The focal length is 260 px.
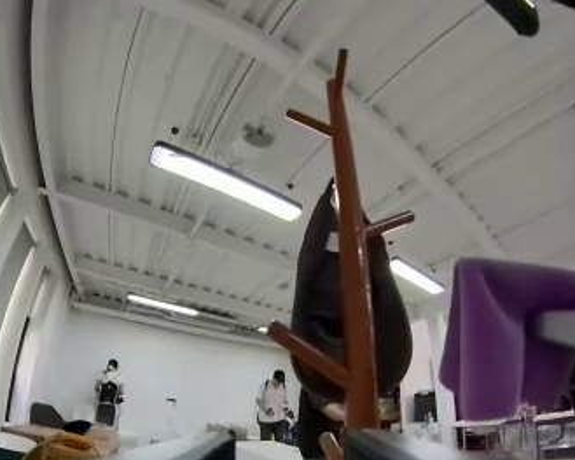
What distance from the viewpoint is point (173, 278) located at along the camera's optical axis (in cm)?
351.3

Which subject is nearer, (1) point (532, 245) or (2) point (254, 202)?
(2) point (254, 202)

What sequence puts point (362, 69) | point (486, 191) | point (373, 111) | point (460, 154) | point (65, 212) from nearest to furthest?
1. point (362, 69)
2. point (373, 111)
3. point (460, 154)
4. point (486, 191)
5. point (65, 212)

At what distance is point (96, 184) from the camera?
228.6cm

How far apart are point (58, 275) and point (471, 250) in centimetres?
542.4

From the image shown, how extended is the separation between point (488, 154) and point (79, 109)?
3.075 m

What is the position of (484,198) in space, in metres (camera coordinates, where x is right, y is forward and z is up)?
(1.833, 2.200, 0.391)

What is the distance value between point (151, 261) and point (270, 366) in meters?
3.102

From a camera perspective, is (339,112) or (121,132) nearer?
(339,112)

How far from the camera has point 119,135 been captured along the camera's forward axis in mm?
1903

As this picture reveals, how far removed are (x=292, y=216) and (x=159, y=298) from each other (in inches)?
118.23

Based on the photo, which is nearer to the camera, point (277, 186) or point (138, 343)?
point (277, 186)

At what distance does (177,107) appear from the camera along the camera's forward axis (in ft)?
5.789

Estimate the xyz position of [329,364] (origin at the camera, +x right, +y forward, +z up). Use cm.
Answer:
(3.8, 20.9, -11.8)

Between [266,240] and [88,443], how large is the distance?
284.6 cm

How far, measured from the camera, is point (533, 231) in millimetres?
2425

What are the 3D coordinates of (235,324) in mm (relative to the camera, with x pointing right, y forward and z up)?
(-967, 4490, -1676)

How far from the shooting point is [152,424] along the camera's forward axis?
3.356 m

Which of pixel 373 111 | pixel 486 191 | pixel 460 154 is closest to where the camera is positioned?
pixel 373 111

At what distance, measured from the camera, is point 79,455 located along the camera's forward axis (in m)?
1.428

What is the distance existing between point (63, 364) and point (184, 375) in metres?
2.089

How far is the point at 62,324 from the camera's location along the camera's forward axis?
3.307m

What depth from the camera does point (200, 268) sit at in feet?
11.487
